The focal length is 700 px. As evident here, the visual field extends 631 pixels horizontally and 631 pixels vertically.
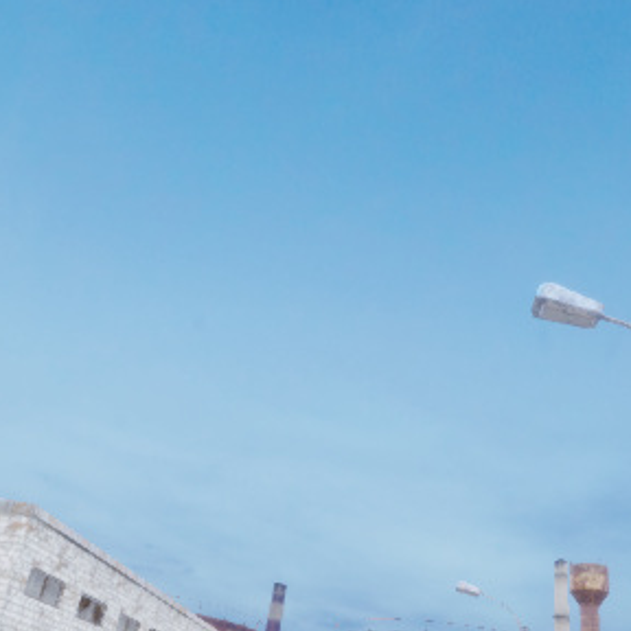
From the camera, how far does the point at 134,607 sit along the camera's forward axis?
3478cm

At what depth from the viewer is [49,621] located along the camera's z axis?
27.0 meters

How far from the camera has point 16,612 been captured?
2489 centimetres

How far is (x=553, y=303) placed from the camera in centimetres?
893

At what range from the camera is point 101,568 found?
31252 millimetres

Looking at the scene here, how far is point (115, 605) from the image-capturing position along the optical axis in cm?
3261

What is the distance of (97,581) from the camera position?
101 ft
